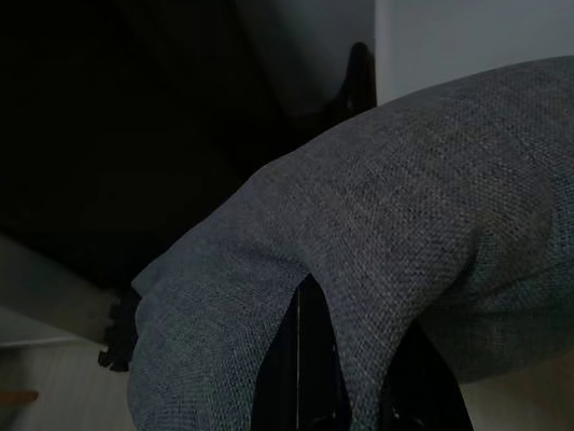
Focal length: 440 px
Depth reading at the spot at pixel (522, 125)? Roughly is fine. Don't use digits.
One hundred three millimetres.
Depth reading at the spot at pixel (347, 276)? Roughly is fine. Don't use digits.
Eighty millimetres.
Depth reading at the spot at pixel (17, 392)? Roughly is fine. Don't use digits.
Nine hundred eighty-four millimetres.
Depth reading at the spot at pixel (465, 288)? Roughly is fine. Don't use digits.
Ninety millimetres.
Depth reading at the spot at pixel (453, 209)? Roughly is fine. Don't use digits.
Eighty-four millimetres.
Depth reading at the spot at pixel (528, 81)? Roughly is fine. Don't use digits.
One hundred nineteen millimetres.
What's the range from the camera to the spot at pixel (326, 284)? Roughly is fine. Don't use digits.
Eighty-three millimetres.
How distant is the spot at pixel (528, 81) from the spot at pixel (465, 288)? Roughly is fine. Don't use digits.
Sixty-seven millimetres.
